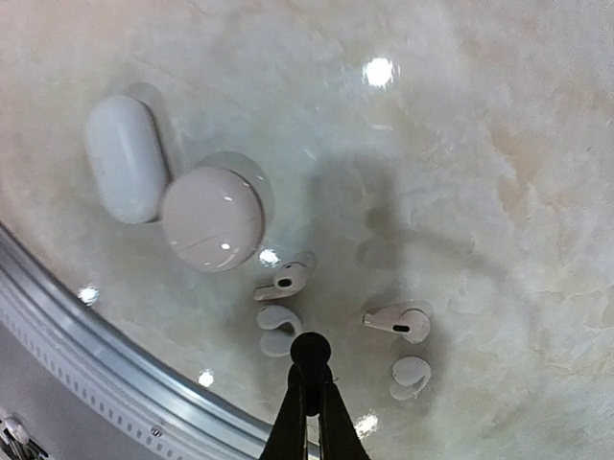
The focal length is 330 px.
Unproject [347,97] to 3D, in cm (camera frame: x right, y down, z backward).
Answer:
(1.7, -5.6, -13.2)

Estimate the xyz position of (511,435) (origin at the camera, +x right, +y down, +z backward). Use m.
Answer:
(0.145, 0.147, -0.169)

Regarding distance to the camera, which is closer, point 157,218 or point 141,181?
point 141,181

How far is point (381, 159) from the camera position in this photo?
13.7cm

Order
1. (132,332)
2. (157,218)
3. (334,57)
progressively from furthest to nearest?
(132,332), (157,218), (334,57)

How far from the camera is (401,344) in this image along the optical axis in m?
0.161

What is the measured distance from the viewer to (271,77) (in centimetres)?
13.5

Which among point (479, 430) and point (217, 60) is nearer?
point (217, 60)

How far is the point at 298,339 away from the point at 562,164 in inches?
5.58

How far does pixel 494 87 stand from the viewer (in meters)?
0.119

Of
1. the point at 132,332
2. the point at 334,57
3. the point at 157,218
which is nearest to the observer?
the point at 334,57

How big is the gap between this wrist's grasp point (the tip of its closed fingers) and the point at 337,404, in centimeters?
1.9

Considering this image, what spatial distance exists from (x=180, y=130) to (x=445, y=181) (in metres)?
0.127

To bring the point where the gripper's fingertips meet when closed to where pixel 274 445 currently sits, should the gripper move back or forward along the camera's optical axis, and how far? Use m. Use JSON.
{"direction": "back", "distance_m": 0.033}

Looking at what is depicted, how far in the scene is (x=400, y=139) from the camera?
0.133 meters

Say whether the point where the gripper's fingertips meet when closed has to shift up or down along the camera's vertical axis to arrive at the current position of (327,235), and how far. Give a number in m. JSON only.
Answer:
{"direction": "up", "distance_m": 0.050}

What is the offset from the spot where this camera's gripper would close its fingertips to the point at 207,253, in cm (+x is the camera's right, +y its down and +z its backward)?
(-4.6, -4.2, -4.8)

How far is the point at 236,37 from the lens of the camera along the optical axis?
13.2cm

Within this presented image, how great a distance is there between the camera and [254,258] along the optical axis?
16.1cm

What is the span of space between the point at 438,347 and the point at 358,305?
0.170 ft

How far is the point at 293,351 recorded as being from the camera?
0.323 feet

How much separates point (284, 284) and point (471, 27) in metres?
0.144

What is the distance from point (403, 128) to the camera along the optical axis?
13.2cm

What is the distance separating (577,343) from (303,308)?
169mm

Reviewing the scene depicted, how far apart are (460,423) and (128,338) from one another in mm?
232

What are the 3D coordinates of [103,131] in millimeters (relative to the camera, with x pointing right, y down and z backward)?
(-99, -47, -132)

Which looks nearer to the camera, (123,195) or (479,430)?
(123,195)
